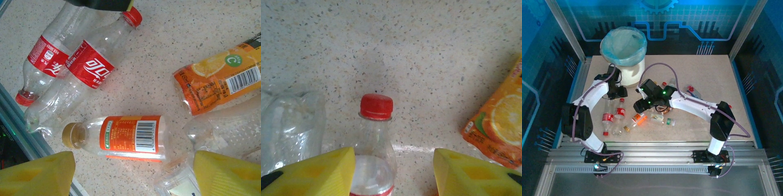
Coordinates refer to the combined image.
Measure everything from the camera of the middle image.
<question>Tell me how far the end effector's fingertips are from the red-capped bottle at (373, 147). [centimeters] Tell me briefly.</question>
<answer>approx 10.6 centimetres</answer>
